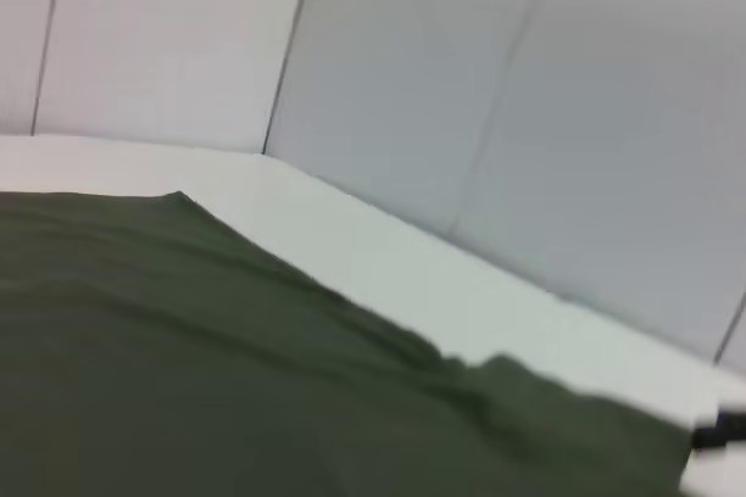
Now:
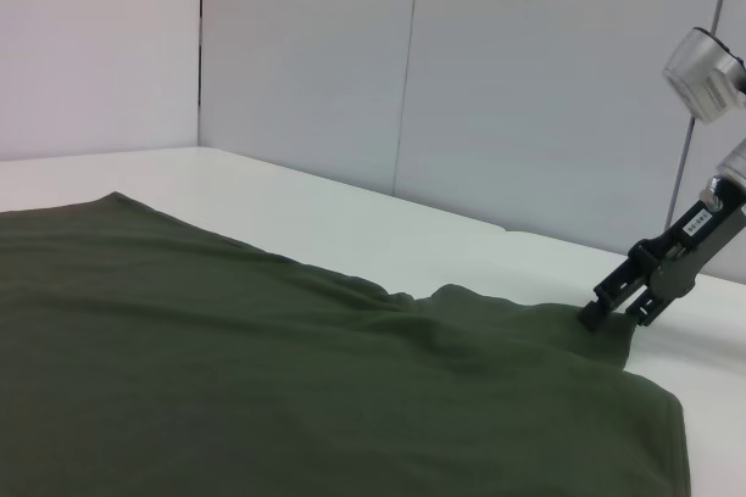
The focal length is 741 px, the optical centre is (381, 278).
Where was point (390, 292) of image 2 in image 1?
[443, 355]
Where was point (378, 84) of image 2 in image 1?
[457, 128]
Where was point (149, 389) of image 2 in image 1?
[190, 421]
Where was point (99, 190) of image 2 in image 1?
[161, 187]
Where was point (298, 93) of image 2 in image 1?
[373, 121]
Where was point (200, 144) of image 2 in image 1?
[265, 152]
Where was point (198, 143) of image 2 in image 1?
[262, 150]
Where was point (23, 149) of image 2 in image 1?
[94, 129]
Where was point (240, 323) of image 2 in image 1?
[288, 360]
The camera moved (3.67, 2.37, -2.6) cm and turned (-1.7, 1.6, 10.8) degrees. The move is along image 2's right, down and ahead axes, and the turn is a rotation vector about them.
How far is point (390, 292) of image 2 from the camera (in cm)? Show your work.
Same point in image 1: (443, 355)
Lens distortion: small
With the camera's turn undone = (443, 355) rotated by (1.7, -1.6, -10.8) degrees = (433, 322)
Shift in x = 433 − 390 = 43 px
Pixels from centre = 433 − 381 = 52 px
Depth = (focal length × move right − pixels from centre × move ahead) / shift = (741 × 3.67 − 52 × (-2.6)) / 43 = (2719.47 − (-135.2)) / 43 = 2854.67 / 43 = 66.4 cm
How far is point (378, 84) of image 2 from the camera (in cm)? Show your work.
Same point in image 1: (457, 128)
Lens distortion: small
With the camera's turn undone = (457, 128) rotated by (1.7, -1.6, -10.8) degrees = (405, 96)
Shift in x = 405 − 378 = 27 px
Pixels from centre = 405 − 381 = 24 px
Depth = (focal length × move right − pixels from centre × move ahead) / shift = (741 × 3.67 − 24 × (-2.6)) / 27 = (2719.47 − (-62.4)) / 27 = 2781.87 / 27 = 103.0 cm
